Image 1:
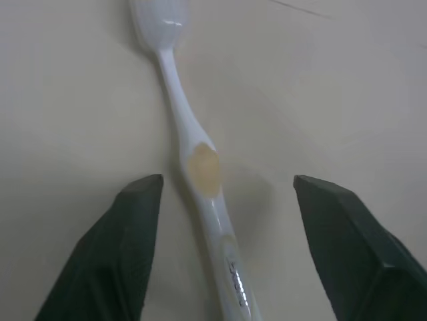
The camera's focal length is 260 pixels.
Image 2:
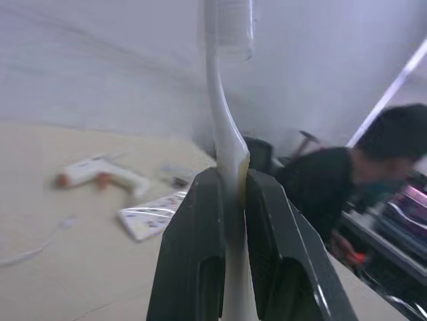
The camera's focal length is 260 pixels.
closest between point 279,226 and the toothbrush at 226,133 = Point 279,226
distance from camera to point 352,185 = 85.2 centimetres
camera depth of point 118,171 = 41.7 centimetres
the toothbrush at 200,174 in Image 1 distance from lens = 9.7 centimetres
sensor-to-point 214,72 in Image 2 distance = 9.5 centimetres
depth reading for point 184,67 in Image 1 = 11.2 centimetres
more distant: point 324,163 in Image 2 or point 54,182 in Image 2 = Point 324,163 in Image 2
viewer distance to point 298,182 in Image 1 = 9.9 centimetres
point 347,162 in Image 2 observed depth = 85.5 centimetres
